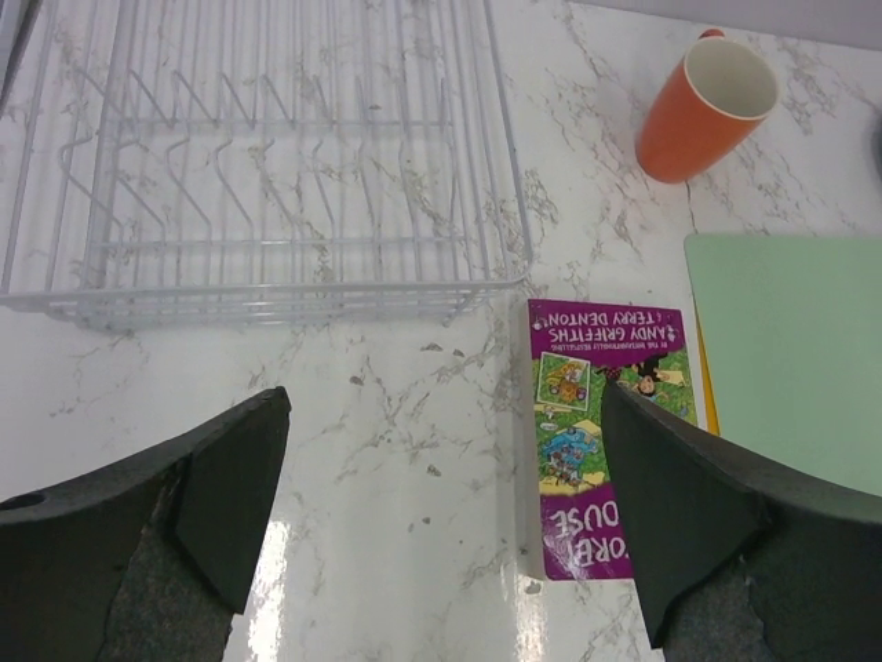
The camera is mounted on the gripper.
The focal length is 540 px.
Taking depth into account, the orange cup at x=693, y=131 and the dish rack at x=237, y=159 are 37cm apart.
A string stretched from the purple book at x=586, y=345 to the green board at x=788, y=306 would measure 21cm.
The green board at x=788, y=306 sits 47cm from the camera.
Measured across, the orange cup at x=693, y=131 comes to 7cm.
